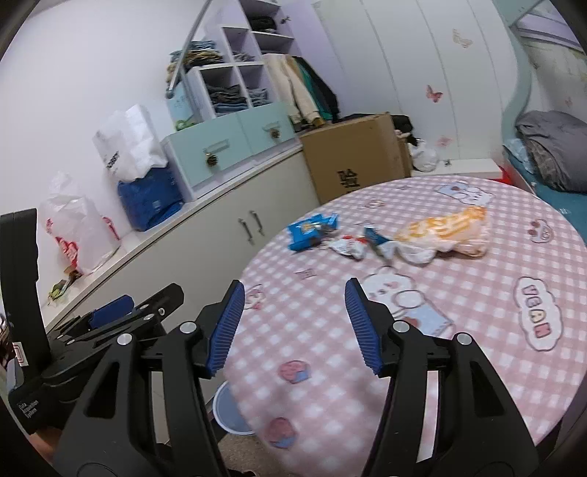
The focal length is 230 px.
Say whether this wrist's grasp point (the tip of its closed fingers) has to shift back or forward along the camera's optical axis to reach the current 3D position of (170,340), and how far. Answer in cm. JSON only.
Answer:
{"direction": "back", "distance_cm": 6.4}

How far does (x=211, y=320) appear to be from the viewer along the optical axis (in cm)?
8.3

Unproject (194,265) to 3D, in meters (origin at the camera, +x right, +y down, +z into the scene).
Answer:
(-0.355, 0.140, 0.740)

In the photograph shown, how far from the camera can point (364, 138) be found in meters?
0.963

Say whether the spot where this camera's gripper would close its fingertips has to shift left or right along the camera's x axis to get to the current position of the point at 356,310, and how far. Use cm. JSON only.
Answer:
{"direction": "right", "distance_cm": 2.8}

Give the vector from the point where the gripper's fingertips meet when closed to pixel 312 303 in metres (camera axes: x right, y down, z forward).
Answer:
(0.020, 0.057, 0.132)

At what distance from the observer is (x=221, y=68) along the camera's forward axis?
0.903 meters

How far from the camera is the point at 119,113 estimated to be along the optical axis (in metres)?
0.613

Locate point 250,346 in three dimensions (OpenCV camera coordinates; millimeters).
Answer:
(-50, 137, 227)

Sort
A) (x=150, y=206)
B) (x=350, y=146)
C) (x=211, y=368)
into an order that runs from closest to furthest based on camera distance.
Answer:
(x=211, y=368) → (x=150, y=206) → (x=350, y=146)

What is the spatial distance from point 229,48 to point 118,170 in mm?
859

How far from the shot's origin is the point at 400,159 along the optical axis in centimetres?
113.8

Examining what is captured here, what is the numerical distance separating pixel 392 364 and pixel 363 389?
12.5 centimetres

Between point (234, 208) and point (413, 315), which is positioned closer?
point (413, 315)

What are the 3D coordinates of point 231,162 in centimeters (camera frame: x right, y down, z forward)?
(-28.9, -28.6, 97.1)

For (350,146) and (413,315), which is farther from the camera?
(350,146)

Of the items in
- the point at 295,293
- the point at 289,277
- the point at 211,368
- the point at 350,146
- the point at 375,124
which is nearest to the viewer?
the point at 211,368

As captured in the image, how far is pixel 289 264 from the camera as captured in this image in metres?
0.354

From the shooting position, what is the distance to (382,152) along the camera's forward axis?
0.955 metres

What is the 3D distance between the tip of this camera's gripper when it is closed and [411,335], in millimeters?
74

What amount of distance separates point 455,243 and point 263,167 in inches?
35.03

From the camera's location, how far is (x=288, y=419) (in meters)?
0.137

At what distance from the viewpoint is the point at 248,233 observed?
0.933m

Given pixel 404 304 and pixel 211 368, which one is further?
pixel 404 304

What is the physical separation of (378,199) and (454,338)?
41.4 centimetres

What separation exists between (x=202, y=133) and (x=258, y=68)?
652 mm

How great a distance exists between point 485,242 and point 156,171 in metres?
0.955
